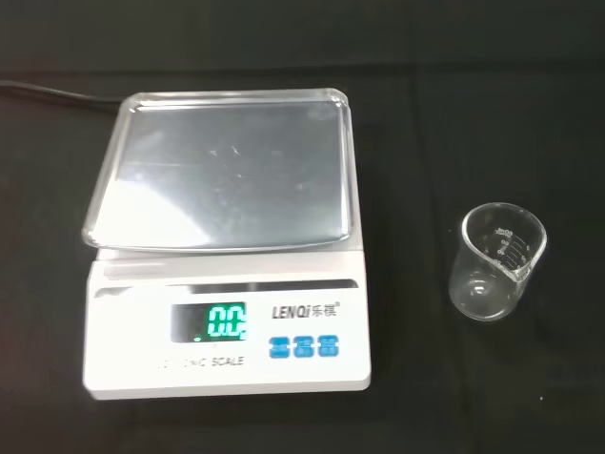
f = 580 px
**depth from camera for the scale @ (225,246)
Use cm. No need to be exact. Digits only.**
40

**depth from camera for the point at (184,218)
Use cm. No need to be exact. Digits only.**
41

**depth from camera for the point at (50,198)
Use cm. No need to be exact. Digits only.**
51

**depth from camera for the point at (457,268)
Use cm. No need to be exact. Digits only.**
41

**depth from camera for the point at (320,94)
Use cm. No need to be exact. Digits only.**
48

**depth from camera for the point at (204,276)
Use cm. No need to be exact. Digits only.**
40

